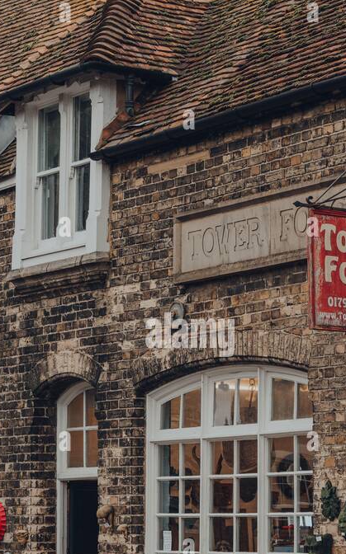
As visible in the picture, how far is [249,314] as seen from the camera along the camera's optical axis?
12562mm

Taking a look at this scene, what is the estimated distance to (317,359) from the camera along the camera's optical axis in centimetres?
1179

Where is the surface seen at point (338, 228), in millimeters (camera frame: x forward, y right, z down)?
(10321, 1161, -339)

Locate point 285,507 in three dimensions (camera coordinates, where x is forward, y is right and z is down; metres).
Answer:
(12.24, 0.95, 1.94)

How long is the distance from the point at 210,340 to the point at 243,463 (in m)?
1.12

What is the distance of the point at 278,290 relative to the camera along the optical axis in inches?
484

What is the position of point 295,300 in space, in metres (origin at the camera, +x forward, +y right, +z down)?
(12.10, 1.01, 0.19)

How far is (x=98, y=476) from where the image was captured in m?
14.2

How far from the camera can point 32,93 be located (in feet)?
49.8

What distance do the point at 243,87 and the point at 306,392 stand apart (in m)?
2.80

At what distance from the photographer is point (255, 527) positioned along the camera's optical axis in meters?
12.5

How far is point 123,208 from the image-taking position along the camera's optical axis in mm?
14151

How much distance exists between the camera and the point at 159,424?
13621 mm

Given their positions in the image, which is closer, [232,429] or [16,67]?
[232,429]

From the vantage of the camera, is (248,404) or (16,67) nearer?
(248,404)

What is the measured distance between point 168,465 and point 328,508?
8.18 ft

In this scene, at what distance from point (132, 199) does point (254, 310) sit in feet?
6.99

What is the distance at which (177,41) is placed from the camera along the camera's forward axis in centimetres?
1495

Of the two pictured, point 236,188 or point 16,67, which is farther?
point 16,67

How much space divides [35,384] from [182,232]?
2.70 m

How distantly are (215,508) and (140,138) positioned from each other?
3.47 meters
